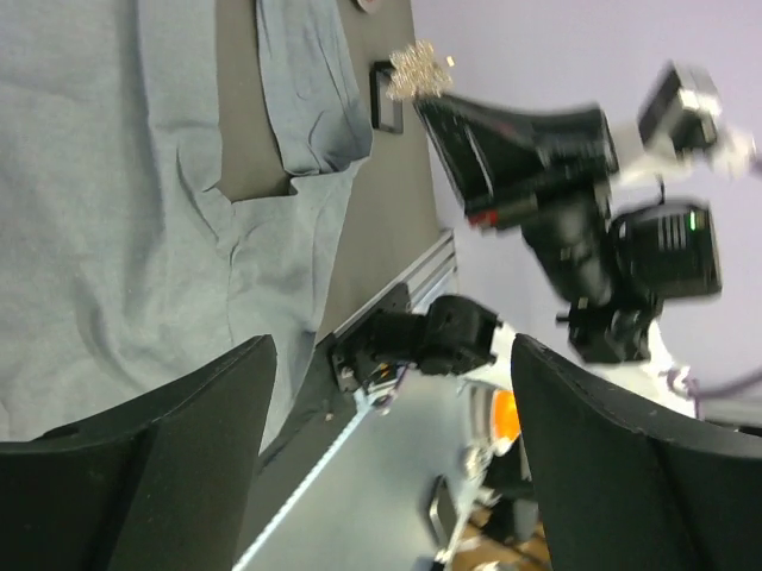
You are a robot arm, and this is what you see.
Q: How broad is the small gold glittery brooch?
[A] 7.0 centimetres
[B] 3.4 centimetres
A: [B] 3.4 centimetres
